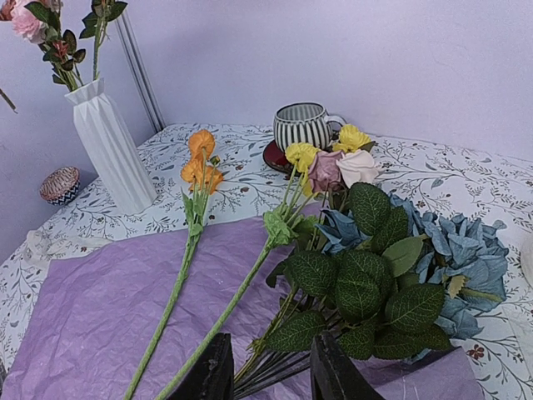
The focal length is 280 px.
Facing the same way as the lens, would the white vase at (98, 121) be off to your left or right? -> left
If the arms must not cross, with one working from the image's left and the other from its right, which object goes to the right arm, the white vase or the grey striped mug? -> the grey striped mug
